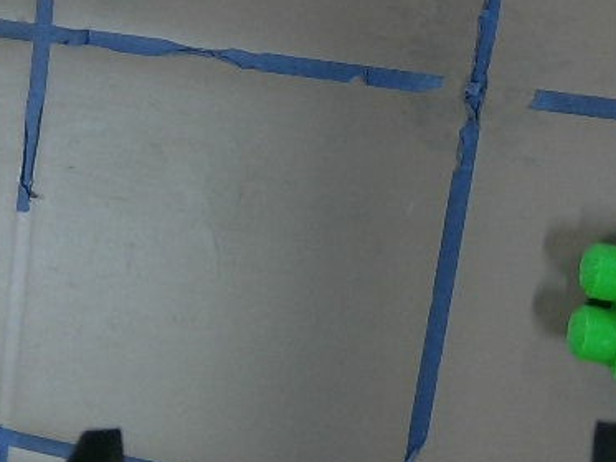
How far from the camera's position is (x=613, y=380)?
1.325 ft

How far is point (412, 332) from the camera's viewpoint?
416 mm

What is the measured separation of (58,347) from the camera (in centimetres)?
45.3

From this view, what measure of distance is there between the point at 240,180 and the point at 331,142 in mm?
54

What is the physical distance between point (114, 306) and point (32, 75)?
139 millimetres

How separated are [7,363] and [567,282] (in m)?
0.321

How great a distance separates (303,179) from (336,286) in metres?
0.061

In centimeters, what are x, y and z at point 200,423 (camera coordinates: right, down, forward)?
(-6.1, 10.9, 44.7)

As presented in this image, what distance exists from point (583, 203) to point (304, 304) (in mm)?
154

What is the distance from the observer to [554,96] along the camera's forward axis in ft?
1.249

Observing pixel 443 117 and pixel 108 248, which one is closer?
pixel 443 117

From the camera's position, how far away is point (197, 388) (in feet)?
1.455

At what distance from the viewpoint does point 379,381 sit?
425 millimetres

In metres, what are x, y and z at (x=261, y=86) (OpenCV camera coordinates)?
(-0.025, -0.077, 0.404)

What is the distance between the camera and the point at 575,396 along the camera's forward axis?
0.409 m

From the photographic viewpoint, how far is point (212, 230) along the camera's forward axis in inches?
16.69

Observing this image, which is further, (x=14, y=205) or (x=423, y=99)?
(x=14, y=205)

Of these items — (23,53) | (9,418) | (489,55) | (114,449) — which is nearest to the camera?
(114,449)

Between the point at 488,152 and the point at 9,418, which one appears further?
the point at 9,418

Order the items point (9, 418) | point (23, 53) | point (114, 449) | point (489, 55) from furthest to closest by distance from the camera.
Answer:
1. point (9, 418)
2. point (23, 53)
3. point (489, 55)
4. point (114, 449)

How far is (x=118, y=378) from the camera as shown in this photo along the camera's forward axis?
451 millimetres

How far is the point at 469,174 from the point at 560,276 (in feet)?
0.228

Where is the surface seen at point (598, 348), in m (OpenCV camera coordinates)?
(0.138, 0.056, 0.372)
